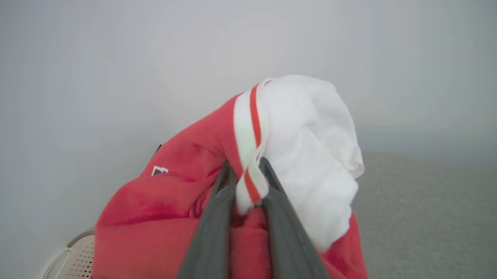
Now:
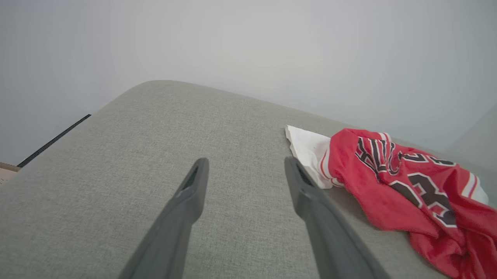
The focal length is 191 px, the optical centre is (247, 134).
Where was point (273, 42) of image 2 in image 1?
[368, 78]
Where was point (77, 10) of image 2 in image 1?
[128, 54]
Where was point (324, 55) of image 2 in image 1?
[448, 93]
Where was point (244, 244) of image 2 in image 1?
out of view
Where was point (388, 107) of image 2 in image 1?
out of view
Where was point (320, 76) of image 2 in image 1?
[435, 118]
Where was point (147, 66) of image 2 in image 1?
[206, 103]
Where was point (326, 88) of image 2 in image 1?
[440, 130]
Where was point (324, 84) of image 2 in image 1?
[439, 126]
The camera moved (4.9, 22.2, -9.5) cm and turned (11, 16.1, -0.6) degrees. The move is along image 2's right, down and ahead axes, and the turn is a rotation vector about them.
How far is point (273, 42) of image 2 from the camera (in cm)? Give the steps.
Same point in image 1: (368, 78)
Lens distortion: small
Without the rotation = (368, 78) rotated by (-11, -16.1, 0.6) degrees = (300, 121)
Shift in y = 121 - 42 = 79 px
Pixels from centre = 121 - 134 = -13 px
Depth = (focal length * move down - pixels from centre * move ahead) / shift = (191 * 22.2 - (-13) * (-9.5)) / 79 = (4240.2 - 123.5) / 79 = 4116.7 / 79 = 52.1 cm
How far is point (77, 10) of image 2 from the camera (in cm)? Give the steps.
Same point in image 1: (128, 54)
Lens distortion: too large to triangulate
Estimated depth: about 49.4 cm
